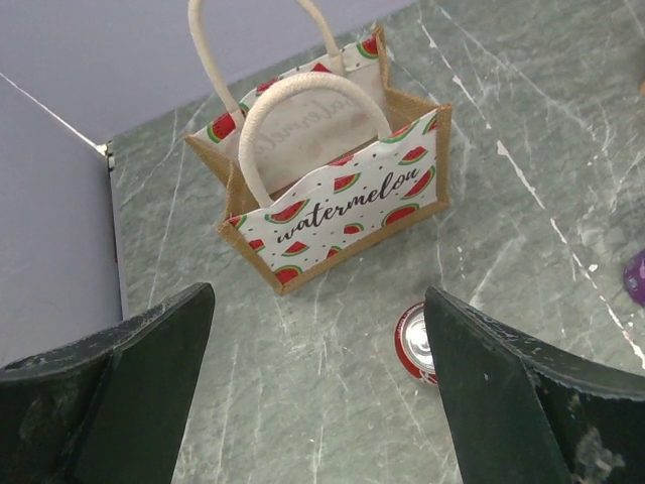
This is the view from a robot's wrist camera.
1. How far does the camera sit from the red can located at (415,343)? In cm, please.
30
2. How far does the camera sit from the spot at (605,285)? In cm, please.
38
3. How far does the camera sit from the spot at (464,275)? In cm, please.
42
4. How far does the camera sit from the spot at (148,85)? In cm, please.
58
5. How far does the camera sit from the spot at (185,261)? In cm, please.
51
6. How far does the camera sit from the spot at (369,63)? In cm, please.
39
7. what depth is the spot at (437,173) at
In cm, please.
41
